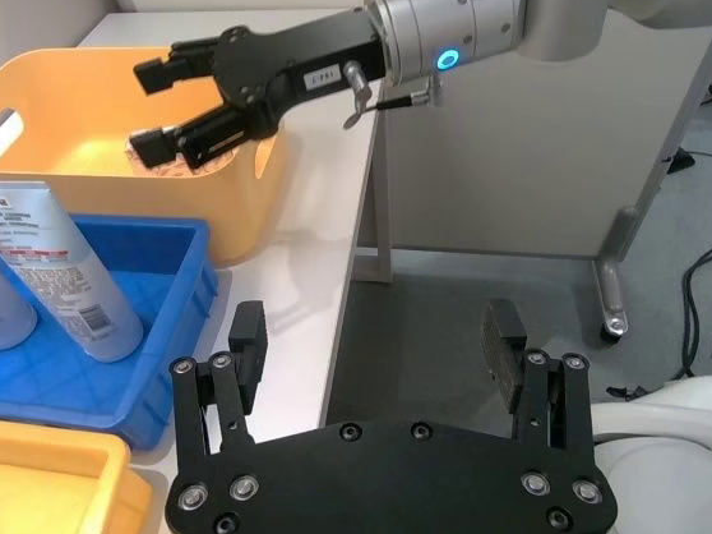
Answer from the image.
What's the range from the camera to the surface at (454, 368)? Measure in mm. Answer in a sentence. That's 1147 millimetres.
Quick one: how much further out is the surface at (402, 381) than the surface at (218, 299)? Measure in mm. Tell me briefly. 685 millimetres behind.
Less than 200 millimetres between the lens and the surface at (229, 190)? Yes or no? No.
